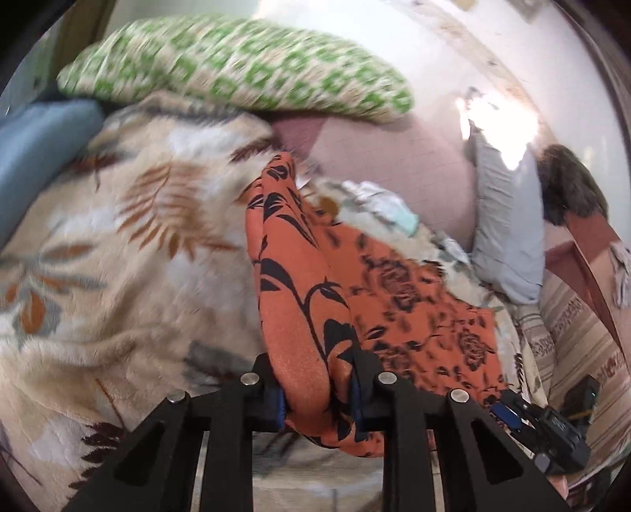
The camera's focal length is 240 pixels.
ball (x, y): no ball visible
